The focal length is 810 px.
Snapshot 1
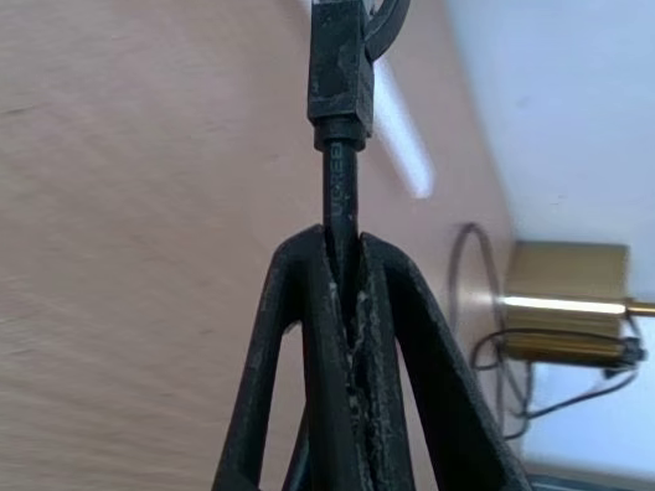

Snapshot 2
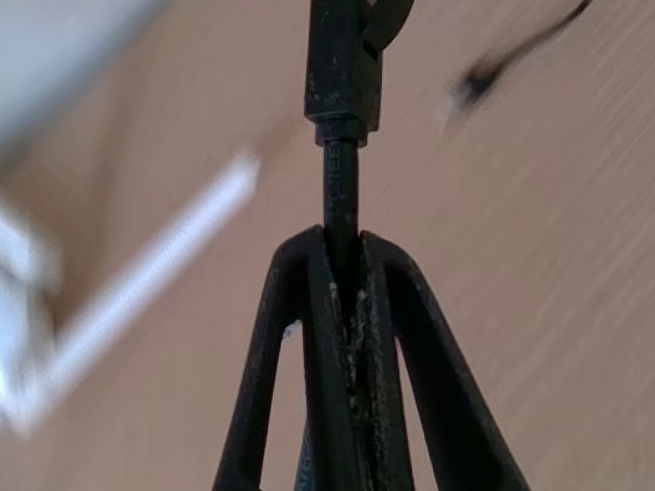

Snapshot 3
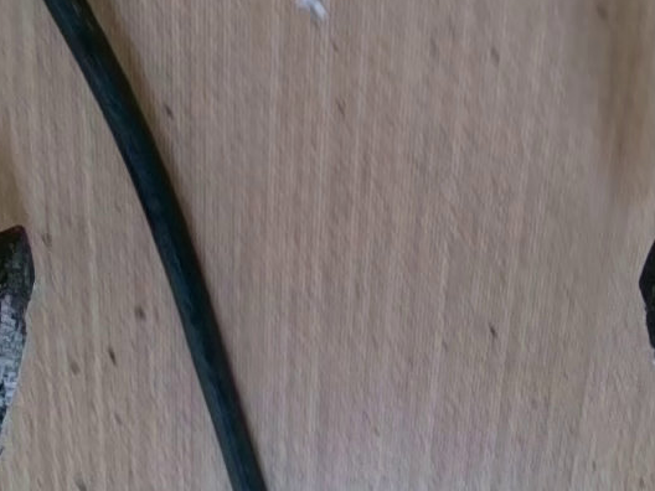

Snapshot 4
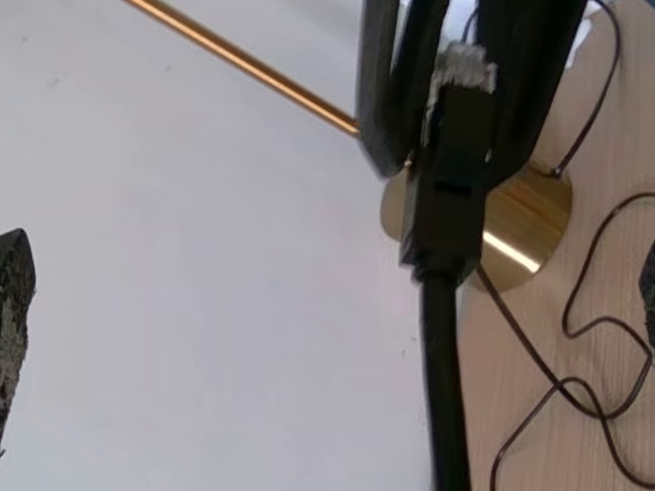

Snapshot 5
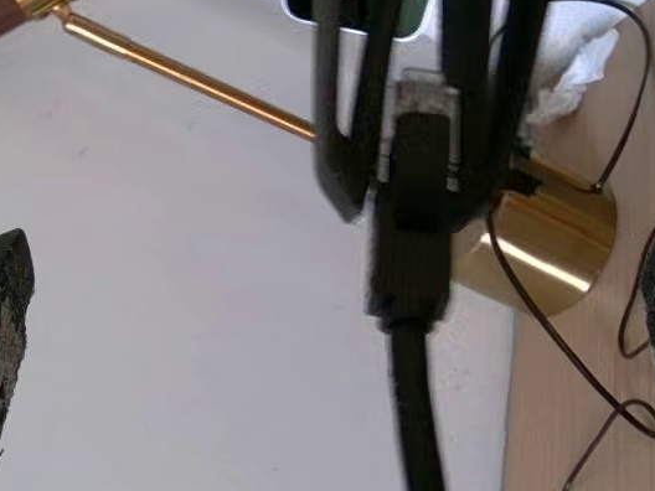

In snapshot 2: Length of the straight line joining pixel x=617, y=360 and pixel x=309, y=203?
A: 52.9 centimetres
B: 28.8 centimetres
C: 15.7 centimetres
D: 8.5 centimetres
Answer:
C: 15.7 centimetres
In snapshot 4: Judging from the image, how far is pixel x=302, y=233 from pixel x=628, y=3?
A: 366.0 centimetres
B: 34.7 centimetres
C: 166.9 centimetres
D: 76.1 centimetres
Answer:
B: 34.7 centimetres
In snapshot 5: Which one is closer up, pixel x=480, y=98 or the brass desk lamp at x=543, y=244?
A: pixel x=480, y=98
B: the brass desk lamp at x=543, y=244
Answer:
A: pixel x=480, y=98
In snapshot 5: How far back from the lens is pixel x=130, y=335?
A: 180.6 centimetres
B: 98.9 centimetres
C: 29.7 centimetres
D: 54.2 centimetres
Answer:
D: 54.2 centimetres
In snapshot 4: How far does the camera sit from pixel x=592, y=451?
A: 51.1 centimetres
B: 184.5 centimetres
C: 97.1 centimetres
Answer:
A: 51.1 centimetres
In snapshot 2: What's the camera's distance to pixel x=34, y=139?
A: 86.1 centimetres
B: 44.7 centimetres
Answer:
B: 44.7 centimetres
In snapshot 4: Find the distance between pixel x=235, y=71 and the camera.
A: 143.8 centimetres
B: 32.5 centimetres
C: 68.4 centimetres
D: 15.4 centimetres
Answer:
C: 68.4 centimetres
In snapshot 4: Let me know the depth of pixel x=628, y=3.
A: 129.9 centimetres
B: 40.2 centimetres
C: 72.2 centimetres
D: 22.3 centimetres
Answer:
C: 72.2 centimetres
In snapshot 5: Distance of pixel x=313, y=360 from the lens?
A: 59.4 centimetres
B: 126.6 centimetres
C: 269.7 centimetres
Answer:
A: 59.4 centimetres
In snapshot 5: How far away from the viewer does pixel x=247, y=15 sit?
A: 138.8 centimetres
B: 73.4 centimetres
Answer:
B: 73.4 centimetres
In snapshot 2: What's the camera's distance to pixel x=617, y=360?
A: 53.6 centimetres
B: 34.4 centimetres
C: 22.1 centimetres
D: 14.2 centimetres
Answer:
B: 34.4 centimetres
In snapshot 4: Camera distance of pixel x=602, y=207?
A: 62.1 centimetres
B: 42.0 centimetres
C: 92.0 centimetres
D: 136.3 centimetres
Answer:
A: 62.1 centimetres
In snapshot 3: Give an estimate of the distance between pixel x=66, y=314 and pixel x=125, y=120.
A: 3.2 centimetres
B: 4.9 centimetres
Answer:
A: 3.2 centimetres
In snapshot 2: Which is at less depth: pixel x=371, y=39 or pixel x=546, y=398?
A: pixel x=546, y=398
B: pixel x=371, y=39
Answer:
B: pixel x=371, y=39
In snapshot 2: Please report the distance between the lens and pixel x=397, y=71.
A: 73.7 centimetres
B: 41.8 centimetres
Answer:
B: 41.8 centimetres
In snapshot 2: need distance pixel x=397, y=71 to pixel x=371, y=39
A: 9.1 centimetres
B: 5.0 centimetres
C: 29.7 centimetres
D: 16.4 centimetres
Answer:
C: 29.7 centimetres
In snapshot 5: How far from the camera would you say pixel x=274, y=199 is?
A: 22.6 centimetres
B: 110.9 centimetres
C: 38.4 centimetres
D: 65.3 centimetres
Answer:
D: 65.3 centimetres
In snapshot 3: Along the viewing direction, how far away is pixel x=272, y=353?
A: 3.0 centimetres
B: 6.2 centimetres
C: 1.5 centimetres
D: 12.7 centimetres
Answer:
D: 12.7 centimetres
